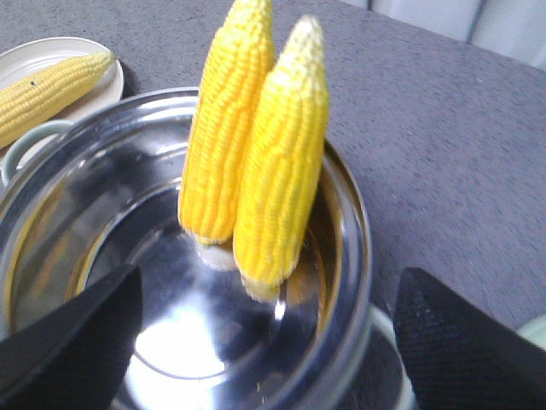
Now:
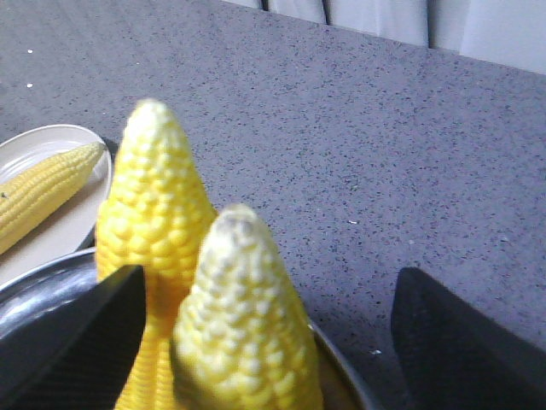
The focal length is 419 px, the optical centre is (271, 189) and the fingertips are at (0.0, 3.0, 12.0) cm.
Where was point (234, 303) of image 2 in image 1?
[308, 54]
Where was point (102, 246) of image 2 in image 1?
[222, 52]
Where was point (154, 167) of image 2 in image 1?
[258, 8]
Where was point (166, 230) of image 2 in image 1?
[258, 44]
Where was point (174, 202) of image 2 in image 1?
[263, 30]
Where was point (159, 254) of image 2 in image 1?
[253, 56]
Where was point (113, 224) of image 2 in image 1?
[231, 38]
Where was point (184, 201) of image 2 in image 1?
[267, 31]
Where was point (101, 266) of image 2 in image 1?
[216, 65]
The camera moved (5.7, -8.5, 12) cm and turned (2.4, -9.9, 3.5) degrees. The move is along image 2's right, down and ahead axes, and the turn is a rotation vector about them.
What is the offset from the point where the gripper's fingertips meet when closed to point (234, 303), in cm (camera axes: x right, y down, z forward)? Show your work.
Same point in image 1: (308, 54)
Lens distortion: small
Without the rotation = (308, 54) rotated by (-2.4, 9.9, -3.5) degrees = (374, 65)
Parallax in y = 65 − 303 = -238 px
Pixels from centre = 65 − 189 = -124 px
Depth = (focal length × move down − pixels from centre × move ahead) ÷ parallax = (419 × (-8.5) − (-124) × 12) ÷ (-238) = (-3561.5 − (-1488)) ÷ (-238) = -2073.5 ÷ (-238) = 8.7 cm
Right of the camera = (x − centre x) × depth ÷ focal length = (234 − 271) × 8.7 ÷ 419 = -0.8 cm
Down from the camera = (y − centre y) × depth ÷ focal length = (303 − 189) × 8.7 ÷ 419 = 2.4 cm
Offset = (right, down, depth) − fingertips = (-0.8, 2.4, 8.7) − (0.0, 3.0, 12.0) = (-0.8, -0.6, -3.3) cm
Between the fingers? maybe
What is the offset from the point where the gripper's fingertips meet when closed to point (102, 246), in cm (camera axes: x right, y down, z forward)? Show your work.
Same point in image 1: (222, 52)
Lens distortion: small
Without the rotation = (222, 52) rotated by (-2.4, 9.9, -3.5) degrees = (287, 73)
Parallax in x = 287 − 102 = 185 px
Pixels from centre = 287 − 271 = 16 px
Depth = (focal length × move right − pixels from centre × move ahead) ÷ parallax = (419 × 5.7 − 16 × 12) ÷ 185 = (2388.3 − 192) ÷ 185 = 2196.3 ÷ 185 = 11.9 cm
Right of the camera = (x − centre x) × depth ÷ focal length = (102 − 271) × 11.9 ÷ 419 = -4.8 cm
Down from the camera = (y − centre y) × depth ÷ focal length = (246 − 189) × 11.9 ÷ 419 = 1.6 cm
Offset = (right, down, depth) − fingertips = (-4.8, 1.6, 11.9) − (0.0, 3.0, 12.0) = (-4.8, -1.4, -0.1) cm
Between the fingers? maybe
